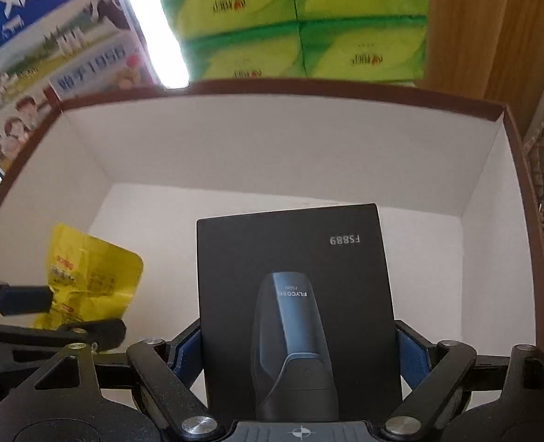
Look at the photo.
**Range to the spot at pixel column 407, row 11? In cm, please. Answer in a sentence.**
Along the camera's viewing axis, the spot at pixel column 407, row 11 is 28.2 cm out.

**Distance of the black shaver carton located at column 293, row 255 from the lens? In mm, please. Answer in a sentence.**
The black shaver carton located at column 293, row 255 sits 125 mm from the camera.

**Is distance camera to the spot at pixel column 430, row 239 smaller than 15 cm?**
No

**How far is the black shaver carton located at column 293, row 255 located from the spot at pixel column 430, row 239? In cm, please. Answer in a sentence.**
From the black shaver carton located at column 293, row 255 to the spot at pixel column 430, row 239 it is 16.6 cm.

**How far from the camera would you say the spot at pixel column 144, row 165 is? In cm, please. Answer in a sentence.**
The spot at pixel column 144, row 165 is at a depth of 30.4 cm.

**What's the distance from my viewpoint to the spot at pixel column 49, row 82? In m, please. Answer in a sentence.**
Seen from the camera, the spot at pixel column 49, row 82 lies at a depth of 0.279 m.

